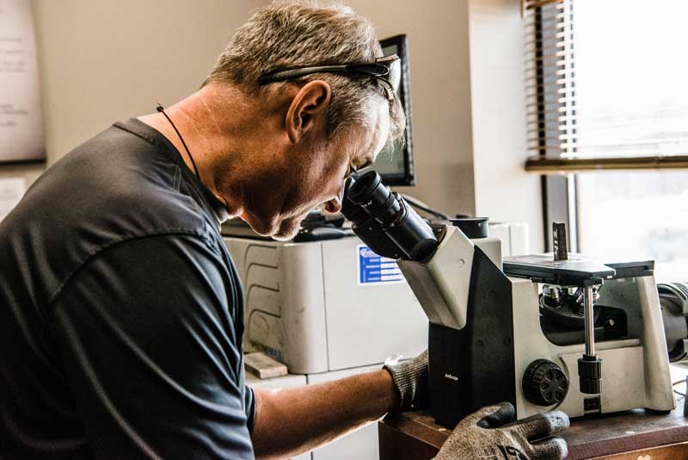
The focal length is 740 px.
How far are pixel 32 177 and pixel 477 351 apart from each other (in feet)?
7.22

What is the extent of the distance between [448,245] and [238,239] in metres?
0.98

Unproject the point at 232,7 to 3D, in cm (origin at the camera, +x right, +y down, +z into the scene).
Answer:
(-47, -93, 312)

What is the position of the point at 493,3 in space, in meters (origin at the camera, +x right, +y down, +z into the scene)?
(0.43, -0.66, 2.15)

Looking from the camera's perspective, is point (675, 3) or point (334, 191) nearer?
point (334, 191)

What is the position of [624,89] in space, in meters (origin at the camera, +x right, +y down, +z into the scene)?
(0.76, -0.38, 2.00)

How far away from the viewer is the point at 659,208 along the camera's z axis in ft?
6.61

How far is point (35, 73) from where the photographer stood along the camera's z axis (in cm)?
279

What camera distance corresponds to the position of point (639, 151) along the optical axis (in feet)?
6.42

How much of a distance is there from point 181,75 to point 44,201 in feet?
7.27

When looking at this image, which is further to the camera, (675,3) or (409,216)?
(675,3)

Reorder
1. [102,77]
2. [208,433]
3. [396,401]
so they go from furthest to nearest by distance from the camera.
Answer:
[102,77], [396,401], [208,433]

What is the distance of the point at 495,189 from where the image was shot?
2188mm

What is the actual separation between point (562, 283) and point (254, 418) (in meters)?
0.59

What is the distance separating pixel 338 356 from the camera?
1798 millimetres

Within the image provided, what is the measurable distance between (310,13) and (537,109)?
129 centimetres

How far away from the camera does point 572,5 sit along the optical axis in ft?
6.95

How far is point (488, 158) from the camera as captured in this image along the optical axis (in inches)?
85.7

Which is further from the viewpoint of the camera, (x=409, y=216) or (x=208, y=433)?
(x=409, y=216)

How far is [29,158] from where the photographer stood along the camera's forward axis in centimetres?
278

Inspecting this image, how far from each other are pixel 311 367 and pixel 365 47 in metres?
0.90

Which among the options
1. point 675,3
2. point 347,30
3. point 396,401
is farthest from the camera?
point 675,3

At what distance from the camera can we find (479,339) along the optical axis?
1161 mm
